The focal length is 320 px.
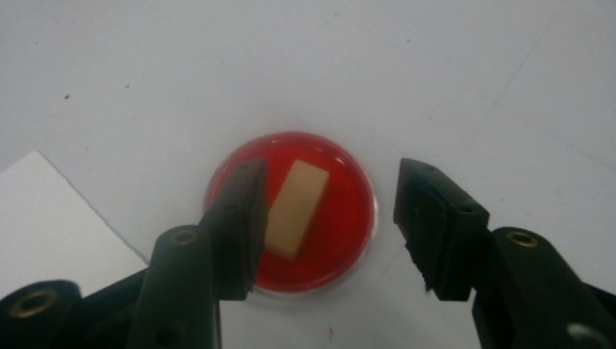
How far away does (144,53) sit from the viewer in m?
0.199

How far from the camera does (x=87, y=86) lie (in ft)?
0.611

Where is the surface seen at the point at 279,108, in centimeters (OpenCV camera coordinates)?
(-1.6, -3.8, 18.4)

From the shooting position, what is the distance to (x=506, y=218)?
160 mm

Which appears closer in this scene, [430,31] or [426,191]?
[426,191]

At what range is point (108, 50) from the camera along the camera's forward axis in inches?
7.83

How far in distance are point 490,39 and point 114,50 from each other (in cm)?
24.8

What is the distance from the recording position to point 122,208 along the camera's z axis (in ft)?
0.511

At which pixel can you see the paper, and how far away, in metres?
[50,211], 0.154 metres

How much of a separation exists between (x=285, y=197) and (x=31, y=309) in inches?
3.64

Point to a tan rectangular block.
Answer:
(294, 210)

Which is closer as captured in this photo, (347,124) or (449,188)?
(449,188)

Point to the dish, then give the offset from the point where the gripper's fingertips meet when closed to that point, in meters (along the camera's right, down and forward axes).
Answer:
(342, 218), offset (0.007, 0.014, 0.031)

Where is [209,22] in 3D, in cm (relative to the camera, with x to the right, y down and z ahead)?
(-6.6, -10.2, 21.1)

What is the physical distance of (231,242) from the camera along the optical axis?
0.237ft

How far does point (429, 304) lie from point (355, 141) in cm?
8.9

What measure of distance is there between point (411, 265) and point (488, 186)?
6.3cm

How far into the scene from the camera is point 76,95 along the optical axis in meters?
0.184

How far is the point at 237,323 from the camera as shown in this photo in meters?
0.136

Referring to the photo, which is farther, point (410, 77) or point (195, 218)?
point (410, 77)
